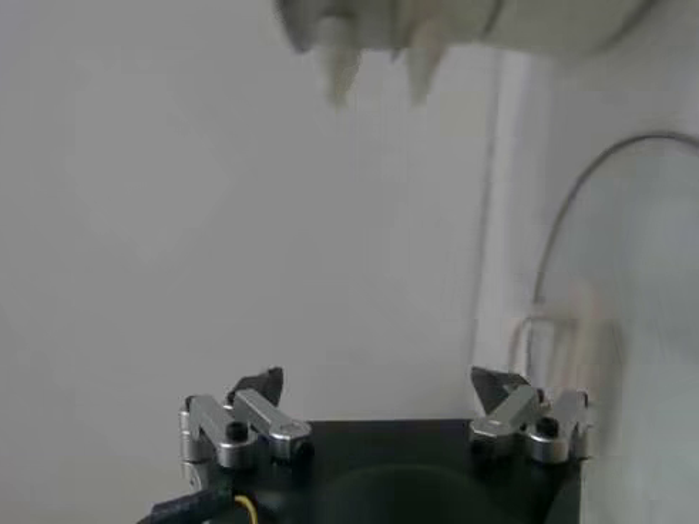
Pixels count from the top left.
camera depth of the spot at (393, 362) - 71 cm.
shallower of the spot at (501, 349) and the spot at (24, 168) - The spot at (501, 349).
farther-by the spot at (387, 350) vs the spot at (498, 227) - 11 cm.
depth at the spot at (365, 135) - 66 cm.
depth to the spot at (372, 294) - 69 cm.
